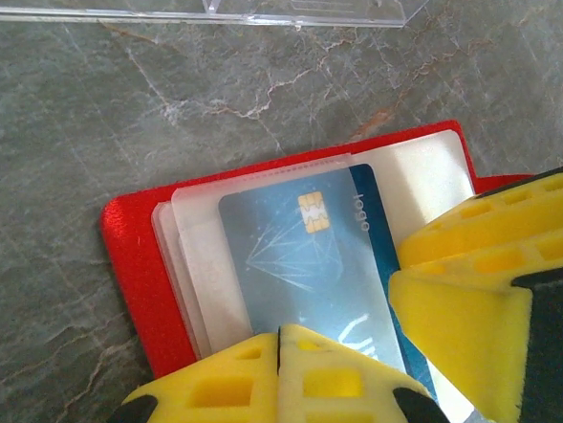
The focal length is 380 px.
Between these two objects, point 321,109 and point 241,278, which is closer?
point 241,278

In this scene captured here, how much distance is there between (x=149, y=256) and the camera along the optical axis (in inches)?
3.46

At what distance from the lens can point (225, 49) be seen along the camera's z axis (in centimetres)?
11.4

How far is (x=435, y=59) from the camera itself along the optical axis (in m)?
0.177

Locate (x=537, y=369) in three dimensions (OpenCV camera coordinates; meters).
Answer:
(0.052, 0.032, 0.076)

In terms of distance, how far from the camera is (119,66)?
9.6 centimetres

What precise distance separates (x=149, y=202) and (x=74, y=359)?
0.038 meters

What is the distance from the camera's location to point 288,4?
0.131m

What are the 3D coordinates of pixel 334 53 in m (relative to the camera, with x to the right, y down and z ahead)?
(0.020, -0.059, 0.140)

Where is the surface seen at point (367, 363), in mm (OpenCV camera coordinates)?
(16, 29, 72)

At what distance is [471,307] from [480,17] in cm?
19.5

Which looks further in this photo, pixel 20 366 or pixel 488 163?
pixel 488 163

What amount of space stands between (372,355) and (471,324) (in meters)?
0.037

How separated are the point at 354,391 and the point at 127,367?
5.1 centimetres

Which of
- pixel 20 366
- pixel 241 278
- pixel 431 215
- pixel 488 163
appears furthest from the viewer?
pixel 488 163

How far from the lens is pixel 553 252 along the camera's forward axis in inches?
3.34

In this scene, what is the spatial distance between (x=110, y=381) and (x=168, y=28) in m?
0.092

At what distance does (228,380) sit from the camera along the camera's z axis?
2.82 inches

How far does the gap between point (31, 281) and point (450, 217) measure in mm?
118

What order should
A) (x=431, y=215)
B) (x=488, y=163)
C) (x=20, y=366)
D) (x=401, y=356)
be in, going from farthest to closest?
(x=488, y=163) > (x=431, y=215) > (x=401, y=356) > (x=20, y=366)

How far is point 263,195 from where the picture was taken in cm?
10.3

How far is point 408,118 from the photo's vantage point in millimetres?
158

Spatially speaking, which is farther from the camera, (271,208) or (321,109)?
(321,109)
